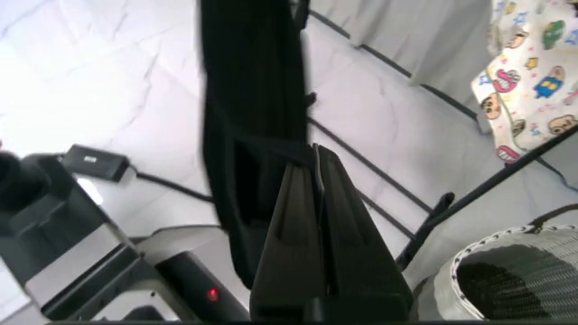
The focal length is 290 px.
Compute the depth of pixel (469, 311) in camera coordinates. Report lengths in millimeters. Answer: 546 millimetres.
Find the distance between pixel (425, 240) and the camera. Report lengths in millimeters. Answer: 1056 millimetres.
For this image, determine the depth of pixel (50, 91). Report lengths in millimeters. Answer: 1240 millimetres.
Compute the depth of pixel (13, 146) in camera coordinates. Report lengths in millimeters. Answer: 1078 millimetres.
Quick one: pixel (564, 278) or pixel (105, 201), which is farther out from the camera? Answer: Pixel (105, 201).
